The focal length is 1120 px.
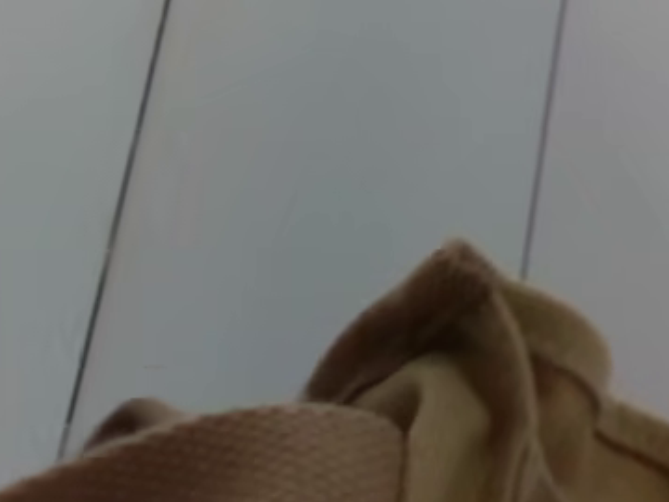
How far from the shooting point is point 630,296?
605mm

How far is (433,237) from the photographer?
678 mm

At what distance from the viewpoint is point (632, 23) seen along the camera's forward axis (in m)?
0.642

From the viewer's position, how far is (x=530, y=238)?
25.50 inches

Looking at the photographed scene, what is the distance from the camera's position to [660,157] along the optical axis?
2.012ft

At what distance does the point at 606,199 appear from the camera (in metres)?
0.627

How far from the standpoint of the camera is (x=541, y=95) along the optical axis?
66.4 cm
